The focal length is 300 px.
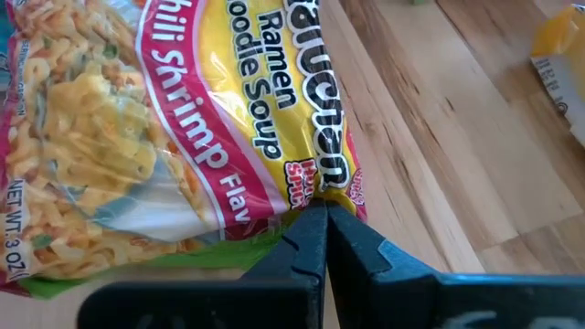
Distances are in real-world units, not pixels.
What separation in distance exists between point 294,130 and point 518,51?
0.10 meters

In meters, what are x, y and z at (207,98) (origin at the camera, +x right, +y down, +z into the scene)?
(-0.028, -0.021, 0.092)

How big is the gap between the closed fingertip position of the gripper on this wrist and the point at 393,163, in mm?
32

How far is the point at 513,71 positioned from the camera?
0.12 metres

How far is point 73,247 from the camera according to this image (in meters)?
0.09

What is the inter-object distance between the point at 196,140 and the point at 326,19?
8.5cm

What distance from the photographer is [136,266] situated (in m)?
0.10

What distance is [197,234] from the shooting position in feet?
0.29

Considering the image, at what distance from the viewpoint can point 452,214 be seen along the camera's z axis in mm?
102

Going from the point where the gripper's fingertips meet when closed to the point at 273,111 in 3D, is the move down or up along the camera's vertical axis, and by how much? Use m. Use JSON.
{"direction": "up", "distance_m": 0.036}

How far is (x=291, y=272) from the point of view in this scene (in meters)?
0.06

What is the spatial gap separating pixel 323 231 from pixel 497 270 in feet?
0.20

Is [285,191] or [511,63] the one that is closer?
[285,191]

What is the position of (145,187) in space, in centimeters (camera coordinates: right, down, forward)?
(-4.5, 0.6, 8.8)

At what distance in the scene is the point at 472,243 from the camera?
9.9 cm

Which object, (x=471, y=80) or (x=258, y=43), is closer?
(x=258, y=43)

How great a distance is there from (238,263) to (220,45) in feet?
0.24

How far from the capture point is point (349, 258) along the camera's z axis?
0.238 ft

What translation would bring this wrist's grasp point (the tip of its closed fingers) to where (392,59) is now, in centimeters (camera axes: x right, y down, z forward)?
(3.0, -6.3, 1.5)

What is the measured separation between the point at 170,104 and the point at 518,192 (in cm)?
12.1

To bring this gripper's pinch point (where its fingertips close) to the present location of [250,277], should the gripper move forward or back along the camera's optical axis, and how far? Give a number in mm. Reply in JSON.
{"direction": "back", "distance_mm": 50}

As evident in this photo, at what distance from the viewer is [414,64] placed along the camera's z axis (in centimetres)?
12.3

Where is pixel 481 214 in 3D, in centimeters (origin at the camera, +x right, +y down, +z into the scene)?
(6.3, 1.7, 10.2)
